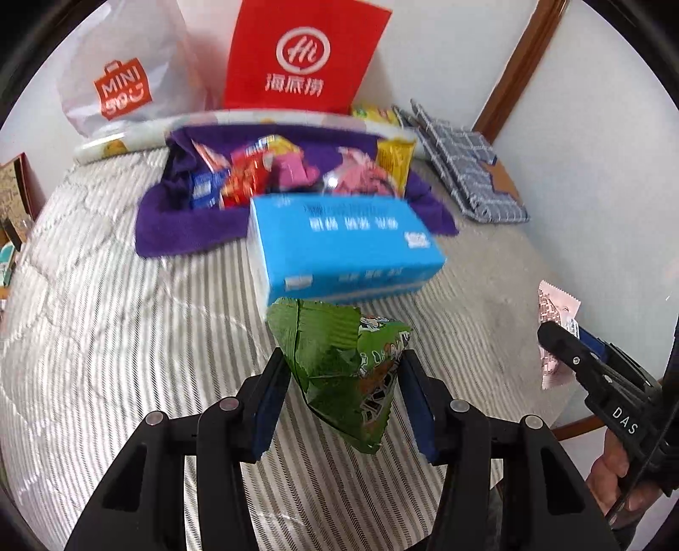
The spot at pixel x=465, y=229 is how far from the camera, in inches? 14.9 in.
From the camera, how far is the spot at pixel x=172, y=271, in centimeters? 19.4 cm.
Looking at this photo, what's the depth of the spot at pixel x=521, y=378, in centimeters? 24.6 cm.
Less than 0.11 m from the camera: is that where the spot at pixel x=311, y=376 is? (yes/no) Yes.
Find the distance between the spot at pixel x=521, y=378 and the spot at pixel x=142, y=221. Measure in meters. 0.430 m.
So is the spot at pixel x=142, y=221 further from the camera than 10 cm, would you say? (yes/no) Yes.
